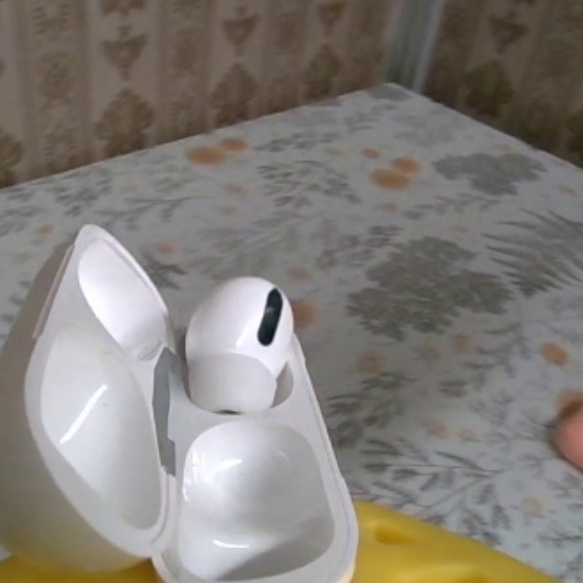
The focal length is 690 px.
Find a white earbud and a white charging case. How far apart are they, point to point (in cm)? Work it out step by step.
White earbud: pixel (241, 329), depth ≈ 9.3 cm
White charging case: pixel (96, 469), depth ≈ 6.3 cm
Offset in the image plane ≈ 1.7 cm
Depth offset = 9.3 - 6.3 = 3.0 cm
Straight-line distance = √(offset in the image plane² + depth offset²) = √(1.7² + 3.0²) = 3.4 cm
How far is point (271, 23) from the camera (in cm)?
72.8
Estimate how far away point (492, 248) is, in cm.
59.4
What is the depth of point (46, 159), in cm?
62.1
